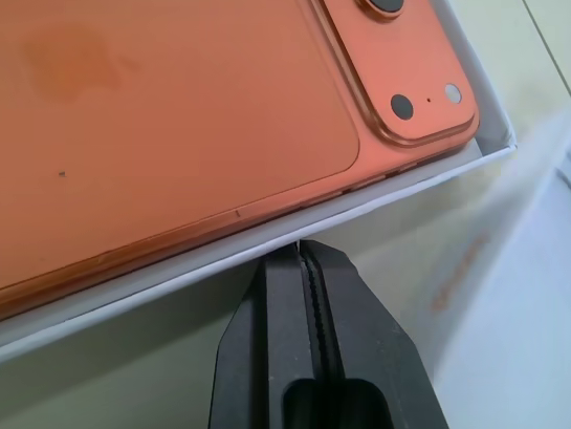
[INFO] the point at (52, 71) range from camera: 7.4 cm
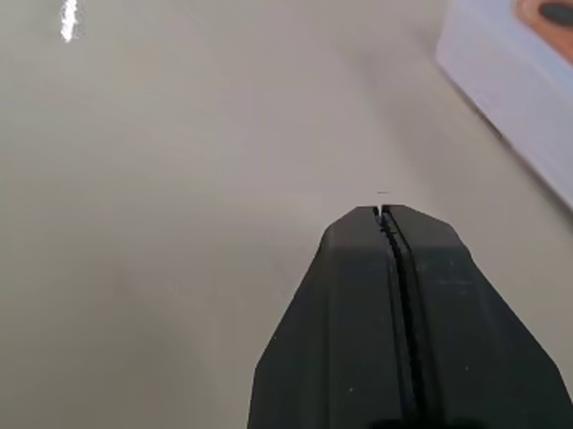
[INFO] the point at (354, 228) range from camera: 8.5 cm
